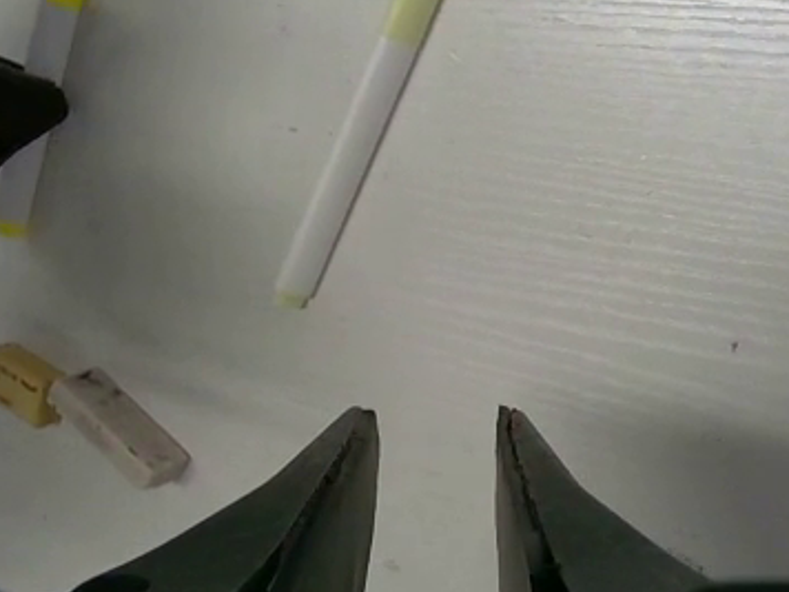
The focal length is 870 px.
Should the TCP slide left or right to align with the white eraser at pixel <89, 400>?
I'd say left.
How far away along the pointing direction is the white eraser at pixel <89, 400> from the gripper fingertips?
The white eraser at pixel <89, 400> is 10.1 cm ahead.
